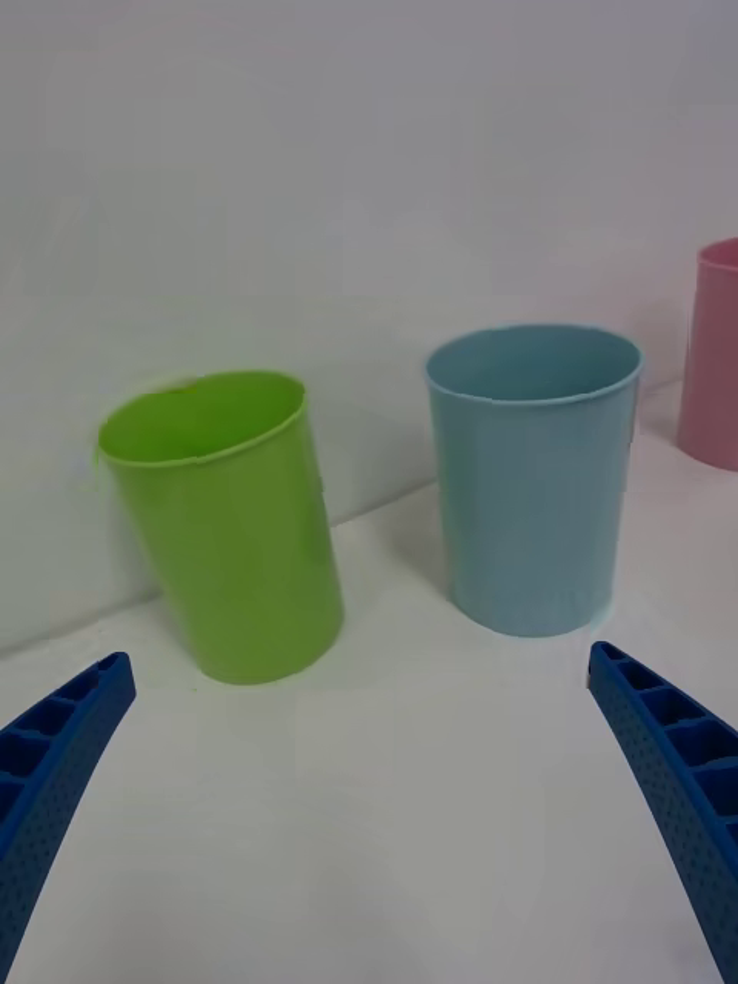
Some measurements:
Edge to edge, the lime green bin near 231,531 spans 14.5 centimeters.
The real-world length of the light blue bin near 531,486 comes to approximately 26.9 centimeters.
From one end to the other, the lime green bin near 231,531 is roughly 26.9 centimeters.
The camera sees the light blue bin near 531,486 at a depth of 43.7 centimeters.
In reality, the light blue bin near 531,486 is 14.5 centimeters wide.
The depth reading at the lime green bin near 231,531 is 43.8 centimeters.
